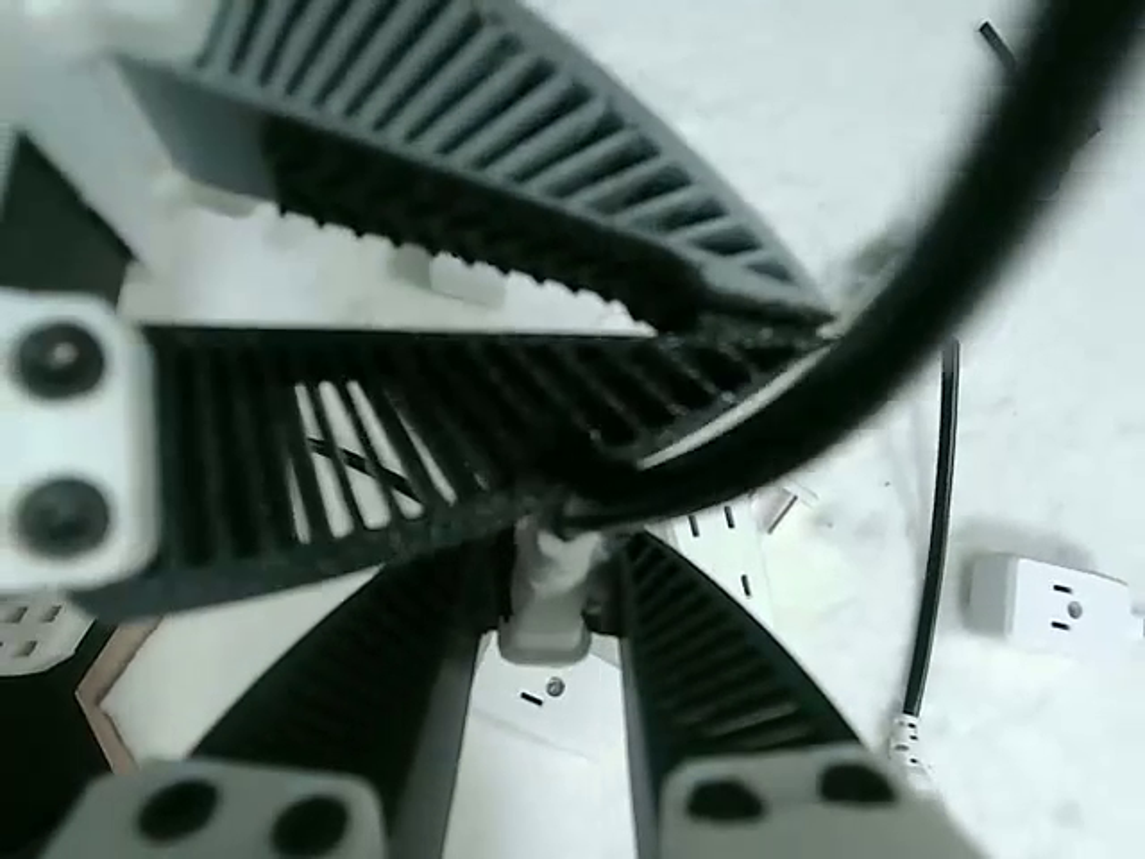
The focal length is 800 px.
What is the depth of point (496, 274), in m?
0.281
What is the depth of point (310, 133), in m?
0.063
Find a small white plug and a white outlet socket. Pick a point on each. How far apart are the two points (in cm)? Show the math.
Small white plug: pixel (544, 609), depth ≈ 12.3 cm
White outlet socket: pixel (1054, 605), depth ≈ 25.9 cm
Gap in the image plane ≈ 15.8 cm
Depth gap = 25.9 - 12.3 = 13.6 cm
Straight-line distance = √(gap in the image plane² + depth gap²) = √(15.8² + 13.6²) = 20.8 cm
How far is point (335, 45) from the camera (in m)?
0.063
